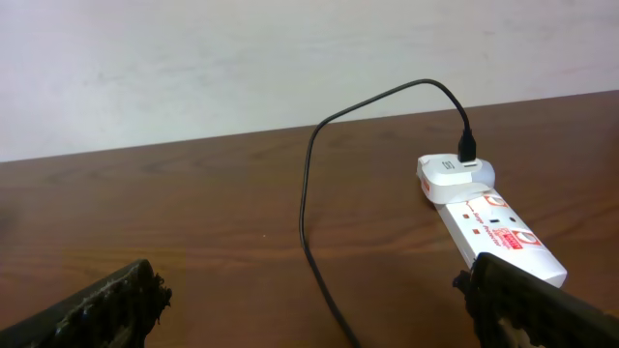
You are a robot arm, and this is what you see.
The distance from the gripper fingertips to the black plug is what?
29.9cm
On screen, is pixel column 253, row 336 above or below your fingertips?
below
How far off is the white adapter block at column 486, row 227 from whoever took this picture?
29.6cm
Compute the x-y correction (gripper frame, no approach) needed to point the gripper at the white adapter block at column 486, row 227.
right by 17.0cm, down by 10.0cm
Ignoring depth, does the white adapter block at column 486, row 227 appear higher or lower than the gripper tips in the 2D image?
higher
